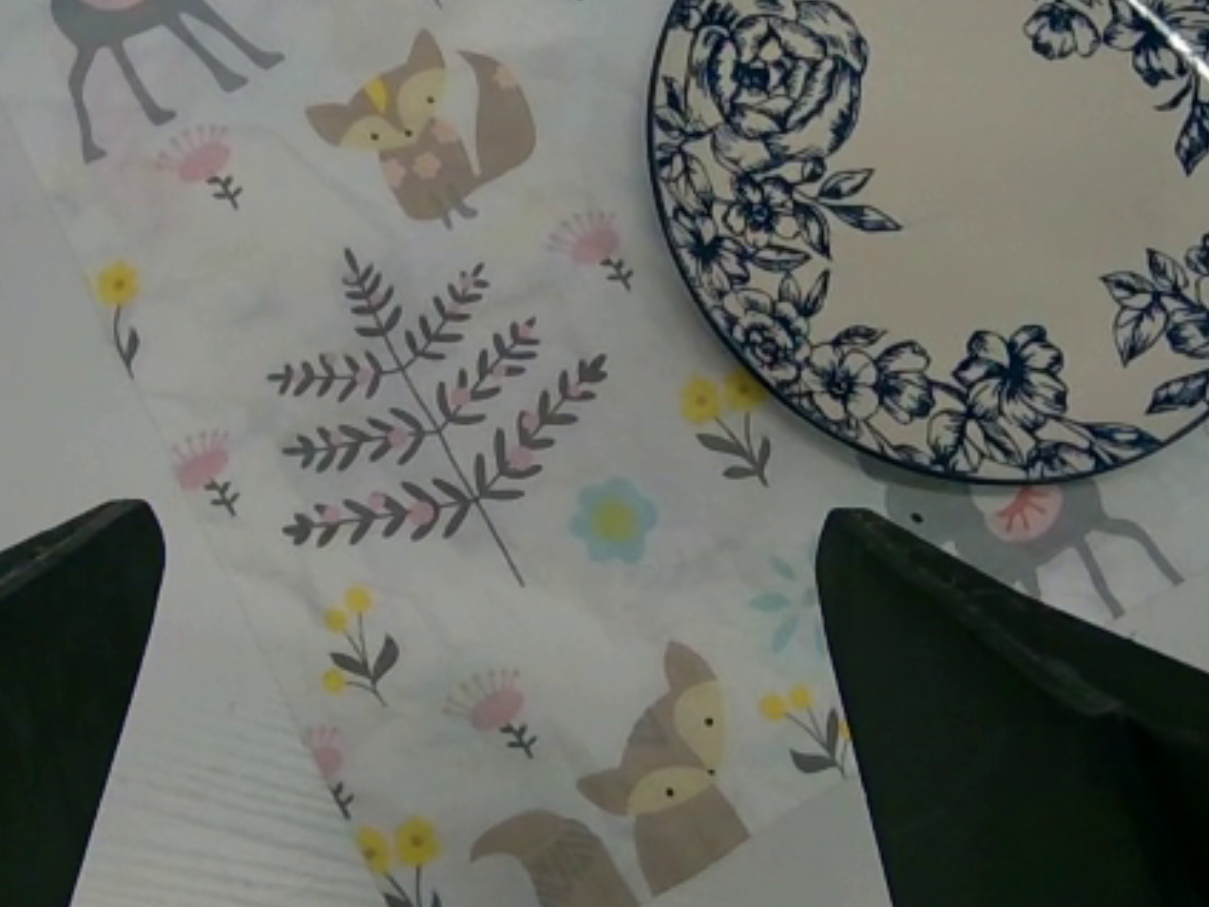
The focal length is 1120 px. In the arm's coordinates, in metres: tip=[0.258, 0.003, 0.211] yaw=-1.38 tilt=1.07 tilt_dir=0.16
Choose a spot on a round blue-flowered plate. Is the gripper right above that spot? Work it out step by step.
Round blue-flowered plate: pixel (988, 166)
Where the gripper would land: (474, 572)
Gap right in the picture ≈ 0.165 m
Gap up in the picture ≈ 0.132 m
Picture right, in the arm's axes = (cos(yaw), sin(yaw)) = (cos(-1.38), sin(-1.38)) = (0.190, -0.982)
Picture up, in the arm's axes = (-sin(yaw), cos(yaw)) = (0.982, 0.190)
Move = gap right × picture right + gap up × picture up = 0.165 × (0.190, -0.982) + 0.132 × (0.982, 0.190) = (0.161, -0.137) m
New position = tip + move = (0.258, 0.003) + (0.161, -0.137) = (0.419, -0.134) m
Distance to move = √(0.161² + (-0.137)²) = 0.211 m
Lined up (within 0.02 m)? 0.211 ≥ 0.02, so no
